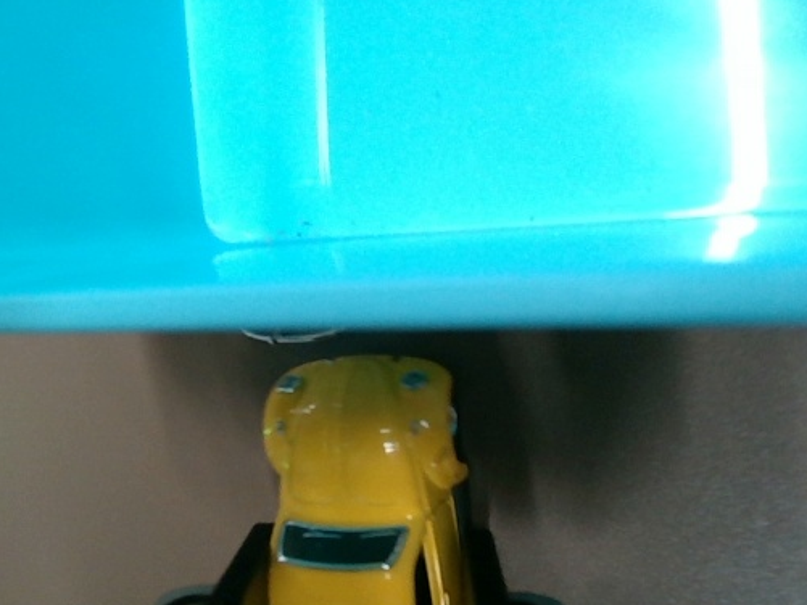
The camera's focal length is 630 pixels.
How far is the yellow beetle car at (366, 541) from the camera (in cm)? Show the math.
True span ≈ 4.2 cm
Endpoints: (271, 545), (461, 539)
Span in pixels = √((461 − 271)² + (545 − 539)²) = 190 px
Distance = focal length × true span / span in pixels = 630 × 4.2 / 190 = 13.9 cm
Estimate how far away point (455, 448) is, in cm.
14.5
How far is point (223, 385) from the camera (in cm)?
17.8
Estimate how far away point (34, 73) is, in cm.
11.5
